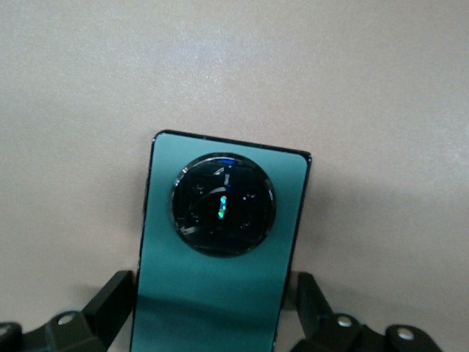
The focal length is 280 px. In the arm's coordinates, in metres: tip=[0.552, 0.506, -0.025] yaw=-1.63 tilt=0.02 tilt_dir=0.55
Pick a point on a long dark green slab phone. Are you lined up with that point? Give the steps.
Long dark green slab phone: at (223, 202)
Where the gripper would land: (217, 280)
Error right in the image ≈ 0.006 m
Error up in the image ≈ 0.052 m
Image right, in the arm's axes = (cos(yaw), sin(yaw)) = (cos(-1.63), sin(-1.63)) = (-0.059, -0.998)
Image up, in the arm's axes = (-sin(yaw), cos(yaw)) = (0.998, -0.059)
Move = error right * image right + error up * image up = 0.006 * (-0.059, -0.998) + 0.052 * (0.998, -0.059) = (0.052, -0.009) m
Goal = tip + move = (0.552, 0.506) + (0.052, -0.009) = (0.604, 0.497) m
Distance to move = sqrt(0.052^2 + (-0.009)^2) = 0.053 m
Lined up (within 0.02 m)? 0.053 >= 0.02, so no
